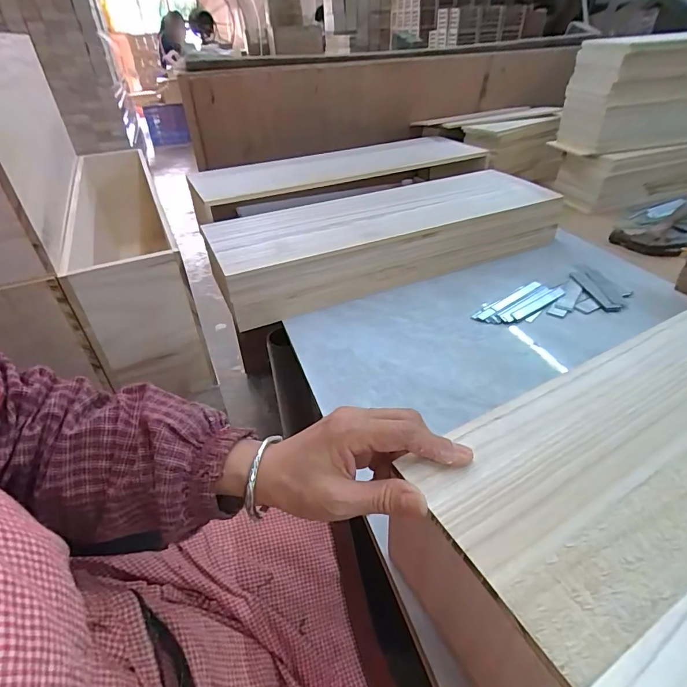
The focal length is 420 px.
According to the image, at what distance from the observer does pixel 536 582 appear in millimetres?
212

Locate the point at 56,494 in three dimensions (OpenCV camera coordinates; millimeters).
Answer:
(-193, 102, 284)

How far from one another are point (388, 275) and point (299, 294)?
15.3 centimetres

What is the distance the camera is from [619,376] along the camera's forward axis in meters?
0.33

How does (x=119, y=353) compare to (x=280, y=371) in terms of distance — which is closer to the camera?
(x=119, y=353)

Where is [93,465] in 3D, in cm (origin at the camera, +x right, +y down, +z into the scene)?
(-17.3, 8.5, 29.2)

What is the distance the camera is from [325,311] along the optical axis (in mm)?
638

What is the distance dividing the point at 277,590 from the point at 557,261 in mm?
664

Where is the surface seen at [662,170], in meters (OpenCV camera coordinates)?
(0.674, -0.365, 0.890)

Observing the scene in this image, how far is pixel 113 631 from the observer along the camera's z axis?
0.30 m

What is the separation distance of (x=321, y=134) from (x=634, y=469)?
0.93 meters

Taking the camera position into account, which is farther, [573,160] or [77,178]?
[573,160]

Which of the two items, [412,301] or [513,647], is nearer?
[513,647]

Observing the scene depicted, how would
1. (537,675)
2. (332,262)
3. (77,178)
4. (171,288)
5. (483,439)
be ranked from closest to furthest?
(537,675)
(483,439)
(171,288)
(332,262)
(77,178)

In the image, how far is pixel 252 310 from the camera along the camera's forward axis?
60.2 cm

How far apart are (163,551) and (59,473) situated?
187 millimetres

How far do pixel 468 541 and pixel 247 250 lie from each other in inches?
19.87

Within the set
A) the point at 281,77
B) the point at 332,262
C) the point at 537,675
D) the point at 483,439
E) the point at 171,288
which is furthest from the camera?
the point at 281,77

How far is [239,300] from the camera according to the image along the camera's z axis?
58.3cm

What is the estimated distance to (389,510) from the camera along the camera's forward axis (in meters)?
0.26

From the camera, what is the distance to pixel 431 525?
0.25 meters

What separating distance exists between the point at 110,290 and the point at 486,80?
3.531 ft

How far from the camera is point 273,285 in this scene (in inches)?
23.42
